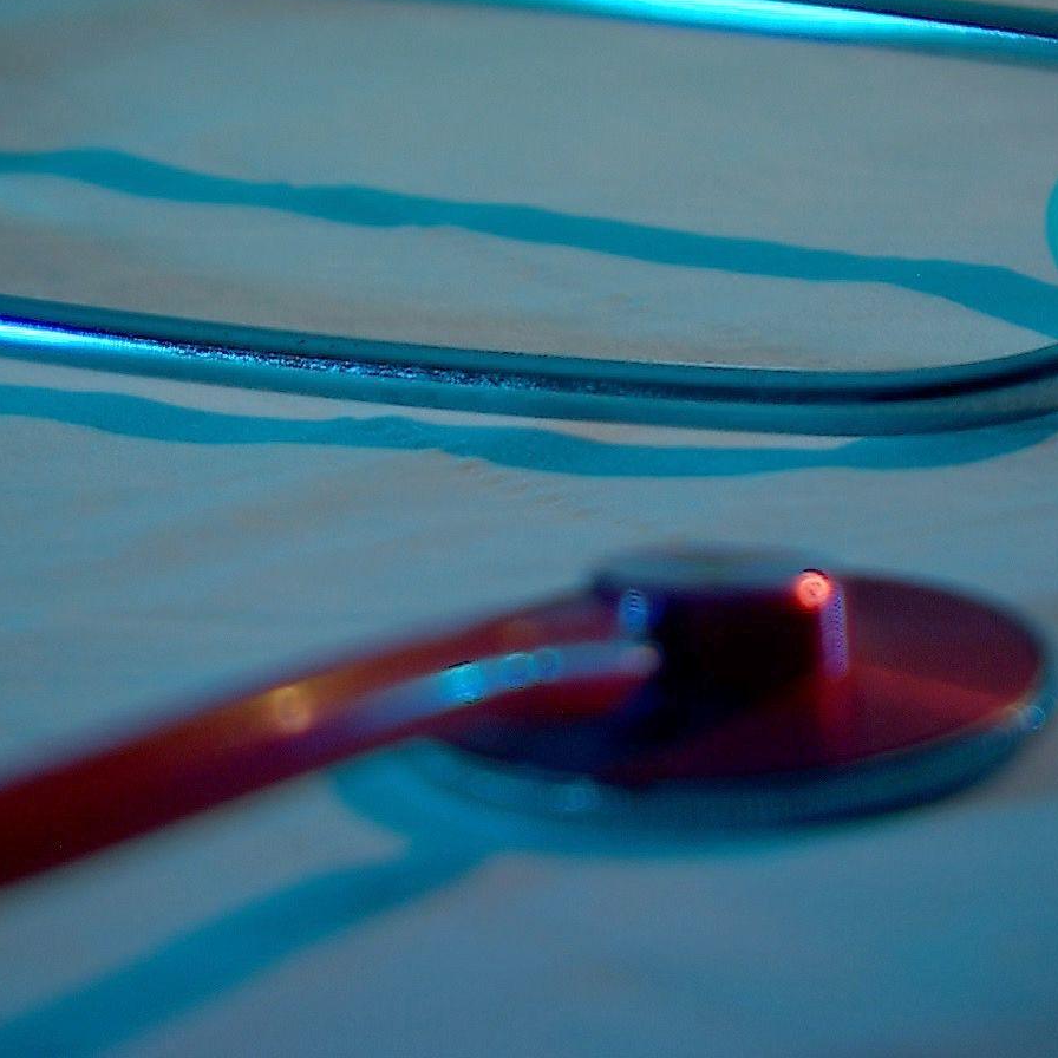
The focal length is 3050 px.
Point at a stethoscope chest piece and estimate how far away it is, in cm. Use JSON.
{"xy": [763, 700], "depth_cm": 18.8}
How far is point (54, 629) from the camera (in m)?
0.21
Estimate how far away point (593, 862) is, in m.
0.18
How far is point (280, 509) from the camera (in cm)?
23.2
